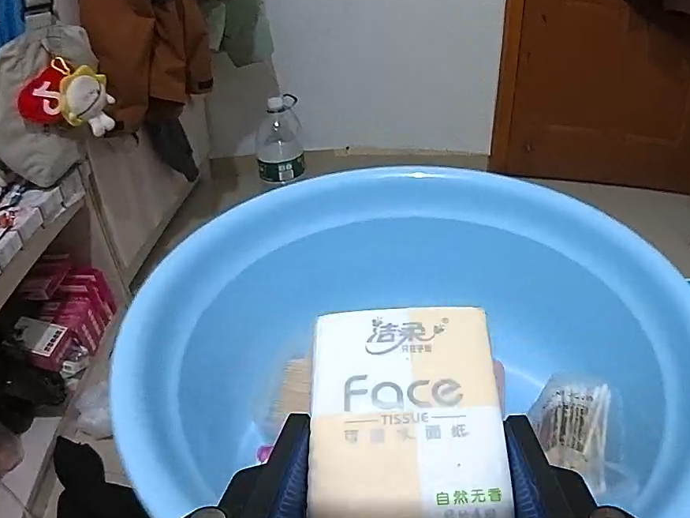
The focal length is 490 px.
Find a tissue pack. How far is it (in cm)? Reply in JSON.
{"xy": [410, 431], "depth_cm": 11.1}
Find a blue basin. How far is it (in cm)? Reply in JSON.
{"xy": [686, 320], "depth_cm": 19.2}
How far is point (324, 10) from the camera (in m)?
1.28
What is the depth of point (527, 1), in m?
1.25
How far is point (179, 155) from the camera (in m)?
1.18
